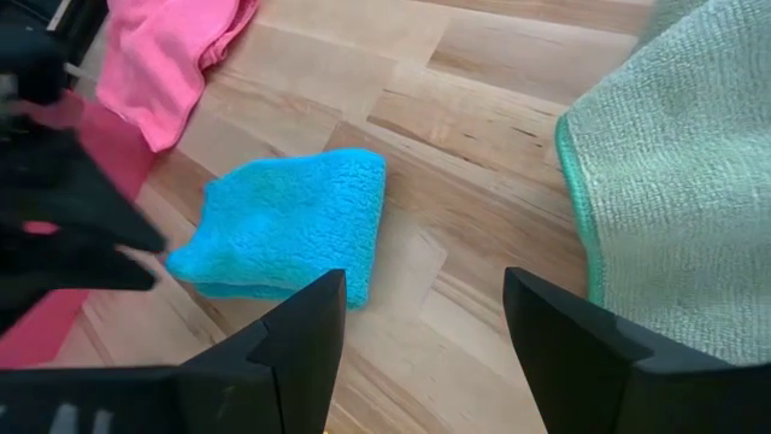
To push the hot pink towel seen at (x=170, y=35) off the nearer of the photo's left and right edges, which side of it do I poke, right or left?
1) right
2) left
-> 1) right
Which side of the image centre has room free of the pale green towel seen at (x=665, y=133), left or right?
1) right
2) left
-> 2) left
If the hot pink towel seen at (x=170, y=35) were pushed to the left in the image, would it end up nearer the photo's centre?
1) no
2) yes
-> 1) no
